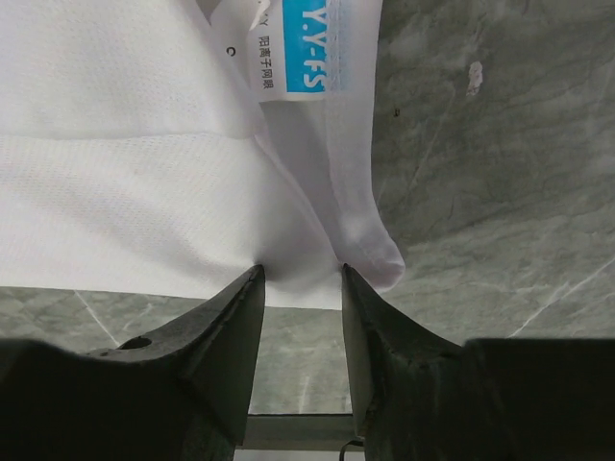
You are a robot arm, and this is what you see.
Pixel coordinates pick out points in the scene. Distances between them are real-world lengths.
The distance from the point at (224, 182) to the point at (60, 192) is 59 millimeters.
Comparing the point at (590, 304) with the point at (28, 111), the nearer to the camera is the point at (28, 111).
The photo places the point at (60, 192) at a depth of 129 millimeters.
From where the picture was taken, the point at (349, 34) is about 85 millimeters away.
